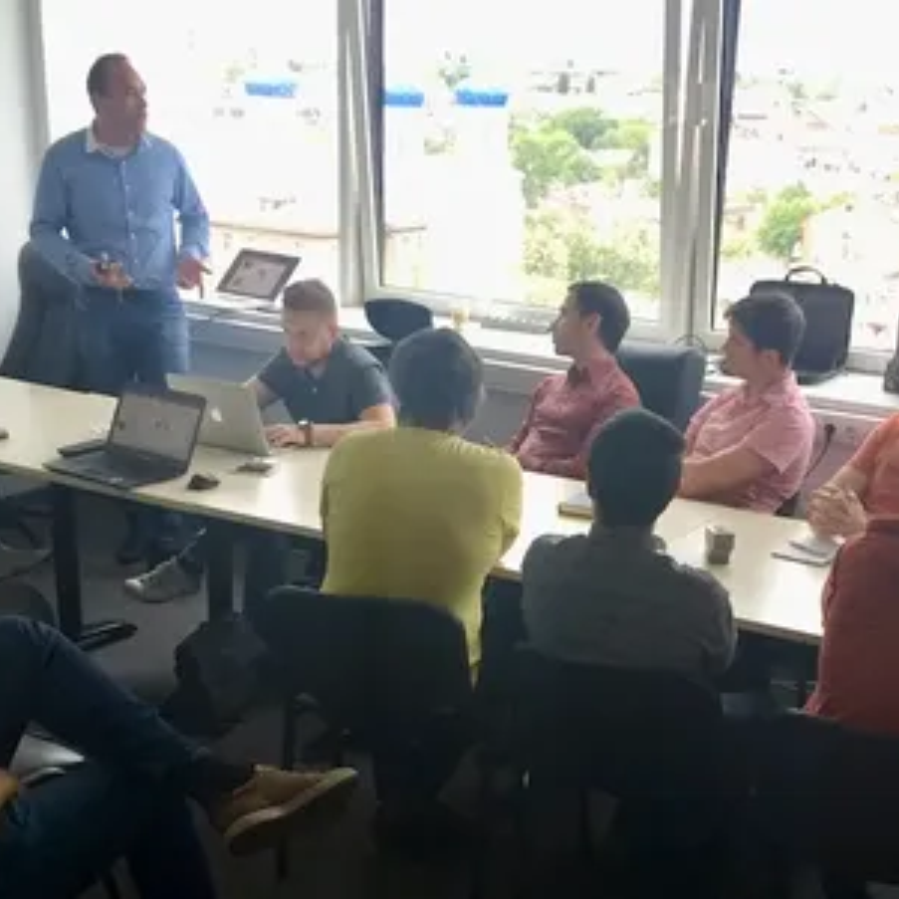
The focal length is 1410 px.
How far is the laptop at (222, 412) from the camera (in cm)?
369.5
